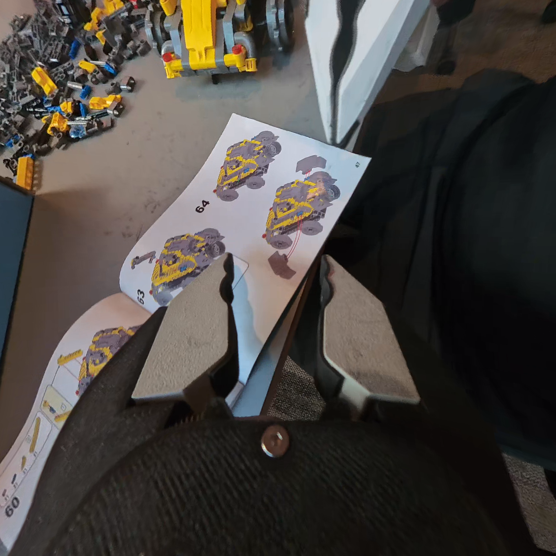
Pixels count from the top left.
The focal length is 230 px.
> Depth to the point at (139, 287), please. I need it in millimeters.
179
> Could you figure out which of the point at (142, 346) and the point at (463, 118) is farther away?
point at (463, 118)
> Compare the point at (368, 468) with the point at (268, 404): which one is closer to the camera?
point at (368, 468)
> Range to the point at (108, 152), in millimeters?
231
> The point at (197, 110) — depth, in millimeters?
218
> Can you measure the point at (197, 110) to the point at (108, 152), in millimeters?
99
